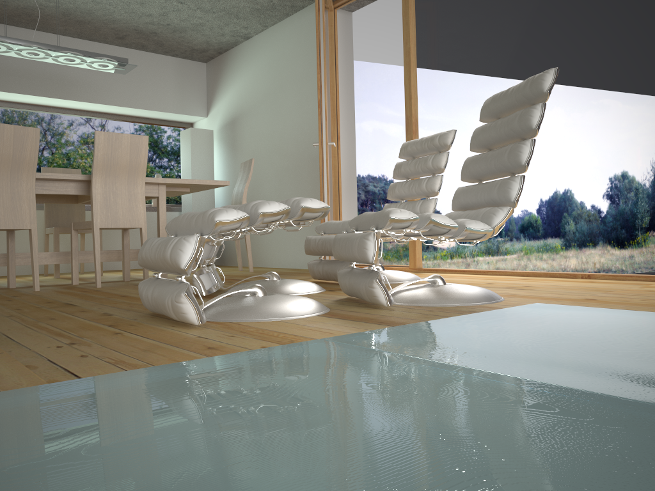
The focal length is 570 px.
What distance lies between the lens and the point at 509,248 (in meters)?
3.81

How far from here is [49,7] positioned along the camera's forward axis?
517 centimetres

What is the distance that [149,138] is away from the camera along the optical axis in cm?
685

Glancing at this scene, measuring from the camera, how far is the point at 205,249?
2813 mm

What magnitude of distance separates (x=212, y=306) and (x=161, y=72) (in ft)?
16.8

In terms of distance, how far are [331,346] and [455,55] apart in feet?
10.6

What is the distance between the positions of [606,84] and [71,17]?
472cm

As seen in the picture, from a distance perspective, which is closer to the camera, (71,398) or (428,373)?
(71,398)

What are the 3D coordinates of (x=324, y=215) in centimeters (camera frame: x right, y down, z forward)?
(-1, -5, 209)

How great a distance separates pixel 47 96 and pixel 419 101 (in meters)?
3.81

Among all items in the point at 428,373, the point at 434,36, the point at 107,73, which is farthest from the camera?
the point at 107,73

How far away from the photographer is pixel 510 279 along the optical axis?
11.4ft

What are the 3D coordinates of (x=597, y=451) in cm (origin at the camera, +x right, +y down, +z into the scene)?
(34, 28, 71)

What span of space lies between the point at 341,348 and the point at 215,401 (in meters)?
0.51

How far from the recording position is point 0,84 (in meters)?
5.49

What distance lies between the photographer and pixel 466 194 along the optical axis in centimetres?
264

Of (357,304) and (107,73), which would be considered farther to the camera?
(107,73)

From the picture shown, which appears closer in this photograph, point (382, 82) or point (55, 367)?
point (55, 367)

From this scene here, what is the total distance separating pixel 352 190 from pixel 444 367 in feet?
13.9

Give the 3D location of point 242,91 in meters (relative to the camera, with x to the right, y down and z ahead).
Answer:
(-0.94, -1.51, 6.22)

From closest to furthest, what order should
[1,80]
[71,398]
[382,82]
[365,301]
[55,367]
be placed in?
1. [71,398]
2. [55,367]
3. [365,301]
4. [1,80]
5. [382,82]

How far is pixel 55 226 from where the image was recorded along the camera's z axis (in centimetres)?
525

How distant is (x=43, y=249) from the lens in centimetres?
568
